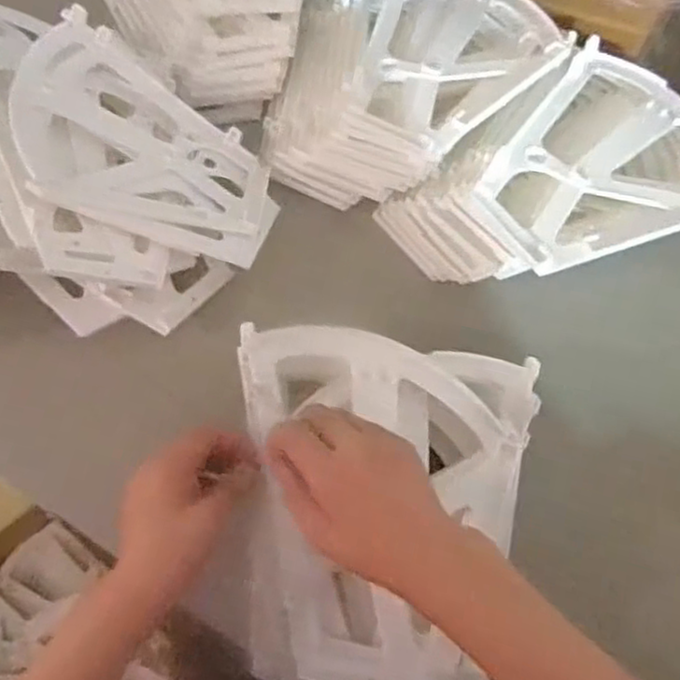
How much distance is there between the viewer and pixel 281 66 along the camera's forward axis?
693 mm

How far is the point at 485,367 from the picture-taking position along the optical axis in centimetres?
55.8

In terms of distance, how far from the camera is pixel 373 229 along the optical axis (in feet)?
2.284

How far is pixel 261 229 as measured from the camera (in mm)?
632

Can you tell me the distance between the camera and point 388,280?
0.709 metres

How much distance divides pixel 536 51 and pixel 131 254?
0.443 m

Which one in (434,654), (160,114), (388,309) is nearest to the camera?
(434,654)

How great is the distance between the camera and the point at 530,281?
2.241ft

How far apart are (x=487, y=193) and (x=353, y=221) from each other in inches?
6.00

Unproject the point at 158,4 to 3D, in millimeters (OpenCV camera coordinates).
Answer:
(-206, -381, 741)

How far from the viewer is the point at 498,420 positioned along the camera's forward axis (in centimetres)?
54.0

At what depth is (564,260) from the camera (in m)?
0.571

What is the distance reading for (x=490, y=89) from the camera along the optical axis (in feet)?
2.085

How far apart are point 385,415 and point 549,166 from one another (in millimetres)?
270

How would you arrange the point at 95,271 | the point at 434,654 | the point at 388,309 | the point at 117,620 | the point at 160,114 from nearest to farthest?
the point at 117,620 → the point at 434,654 → the point at 95,271 → the point at 160,114 → the point at 388,309

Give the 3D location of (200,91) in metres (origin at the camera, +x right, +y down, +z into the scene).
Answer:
(-0.145, -0.260, 0.688)

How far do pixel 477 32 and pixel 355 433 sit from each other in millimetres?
477

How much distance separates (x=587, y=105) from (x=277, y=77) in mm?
318

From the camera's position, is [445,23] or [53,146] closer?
[53,146]

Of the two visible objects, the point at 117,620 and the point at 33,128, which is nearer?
the point at 117,620

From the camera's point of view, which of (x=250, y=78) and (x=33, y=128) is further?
(x=250, y=78)

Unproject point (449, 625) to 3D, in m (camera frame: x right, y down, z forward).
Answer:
(0.063, 0.166, 0.409)

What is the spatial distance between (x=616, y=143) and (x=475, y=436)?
31.2 cm
